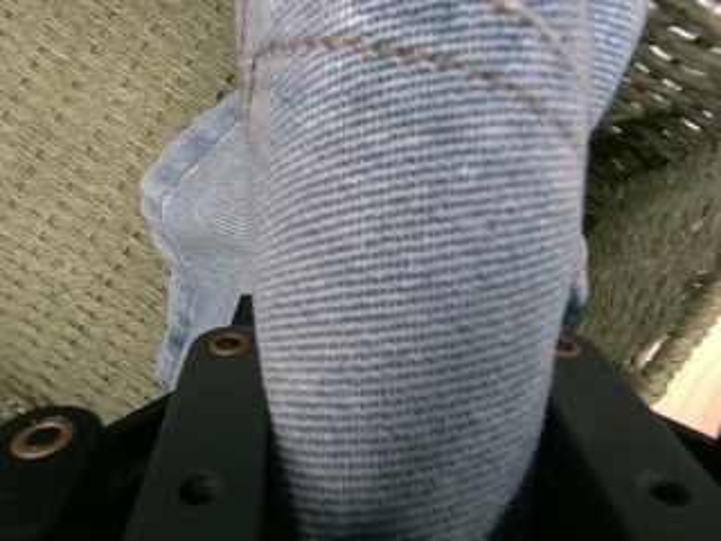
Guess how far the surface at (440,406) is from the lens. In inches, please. The depth is 2.4 inches.
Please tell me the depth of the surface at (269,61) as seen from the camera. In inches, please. Its depth is about 2.4 inches.
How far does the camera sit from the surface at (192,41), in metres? The camera is 0.240 metres from the surface at (192,41).
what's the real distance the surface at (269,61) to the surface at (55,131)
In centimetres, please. Roughly 24.2 centimetres in a straight line.
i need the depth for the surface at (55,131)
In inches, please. 9.7 inches or so.
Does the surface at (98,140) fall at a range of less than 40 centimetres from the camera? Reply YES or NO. YES
